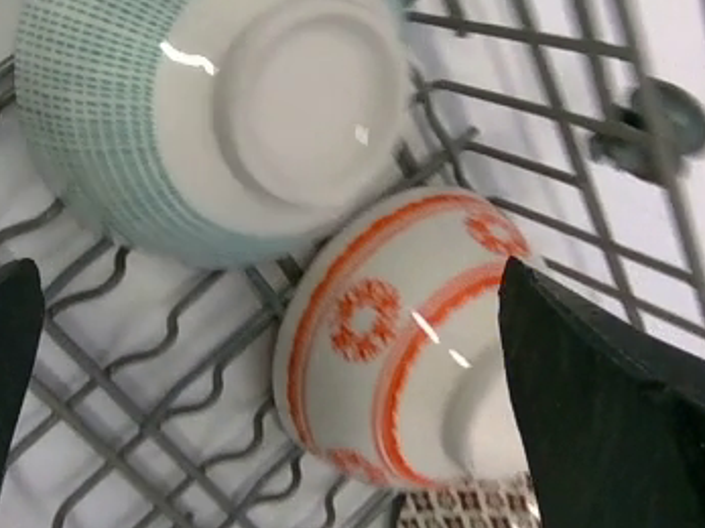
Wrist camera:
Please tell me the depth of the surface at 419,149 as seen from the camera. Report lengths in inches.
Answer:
~11.4 inches
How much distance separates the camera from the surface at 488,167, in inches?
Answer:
~12.2 inches
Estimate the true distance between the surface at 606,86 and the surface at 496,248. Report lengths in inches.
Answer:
~2.6 inches
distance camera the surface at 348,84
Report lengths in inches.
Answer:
~7.2 inches
